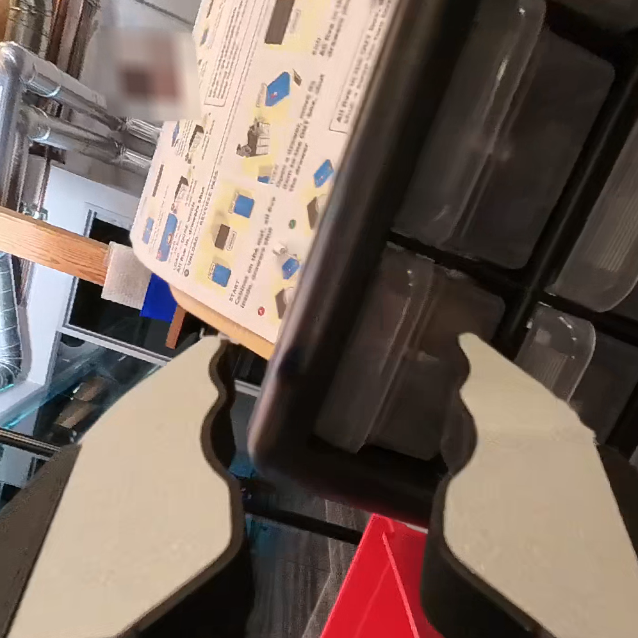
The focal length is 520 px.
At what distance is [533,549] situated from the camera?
2.63 inches

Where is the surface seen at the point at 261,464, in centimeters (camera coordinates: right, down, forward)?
(-1.5, 4.0, 13.6)

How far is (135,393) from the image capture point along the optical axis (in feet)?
0.337

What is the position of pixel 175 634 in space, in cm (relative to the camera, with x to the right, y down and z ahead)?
(-1.8, 4.1, 6.2)

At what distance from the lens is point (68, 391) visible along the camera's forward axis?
5.048 meters

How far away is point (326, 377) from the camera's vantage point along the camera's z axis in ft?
0.425

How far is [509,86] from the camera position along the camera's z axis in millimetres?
118

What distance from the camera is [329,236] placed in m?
0.128

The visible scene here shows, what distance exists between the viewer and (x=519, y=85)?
0.422 feet

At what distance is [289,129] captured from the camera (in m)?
0.378

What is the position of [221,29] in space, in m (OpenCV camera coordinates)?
(-0.076, -0.226, 0.449)

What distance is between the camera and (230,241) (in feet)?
1.316
